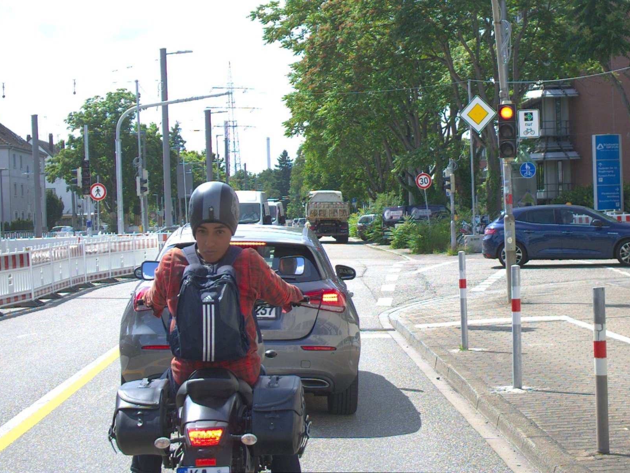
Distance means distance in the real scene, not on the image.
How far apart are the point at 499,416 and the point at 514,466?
166 cm

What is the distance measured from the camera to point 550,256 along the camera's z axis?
31.1 meters

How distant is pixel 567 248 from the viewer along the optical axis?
3087 centimetres

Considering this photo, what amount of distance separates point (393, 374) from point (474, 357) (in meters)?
0.90

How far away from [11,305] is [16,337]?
5.27m

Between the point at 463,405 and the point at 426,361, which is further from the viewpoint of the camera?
the point at 426,361

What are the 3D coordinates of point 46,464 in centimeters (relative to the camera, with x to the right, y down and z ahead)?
(-167, 141, 843)

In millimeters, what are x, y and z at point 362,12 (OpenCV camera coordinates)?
(1902, -8925, 54198)

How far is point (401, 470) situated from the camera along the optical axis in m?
8.16

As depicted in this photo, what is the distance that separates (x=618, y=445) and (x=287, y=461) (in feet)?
11.0

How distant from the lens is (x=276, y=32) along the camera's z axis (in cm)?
7125

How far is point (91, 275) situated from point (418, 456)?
2319 cm

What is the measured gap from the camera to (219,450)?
5547mm

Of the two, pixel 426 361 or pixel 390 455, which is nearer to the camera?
pixel 390 455

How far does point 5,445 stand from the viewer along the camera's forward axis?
9015 millimetres

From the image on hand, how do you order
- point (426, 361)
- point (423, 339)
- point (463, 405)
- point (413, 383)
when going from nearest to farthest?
point (463, 405)
point (413, 383)
point (426, 361)
point (423, 339)

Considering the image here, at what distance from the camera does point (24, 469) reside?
8.19m

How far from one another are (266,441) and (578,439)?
3.52 metres

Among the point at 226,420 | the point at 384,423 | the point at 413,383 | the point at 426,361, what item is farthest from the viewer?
the point at 426,361

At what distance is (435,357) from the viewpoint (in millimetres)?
14700

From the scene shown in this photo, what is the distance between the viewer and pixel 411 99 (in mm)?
74609

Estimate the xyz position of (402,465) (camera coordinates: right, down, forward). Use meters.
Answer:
(0.53, 1.39, 8.24)

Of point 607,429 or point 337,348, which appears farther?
point 337,348
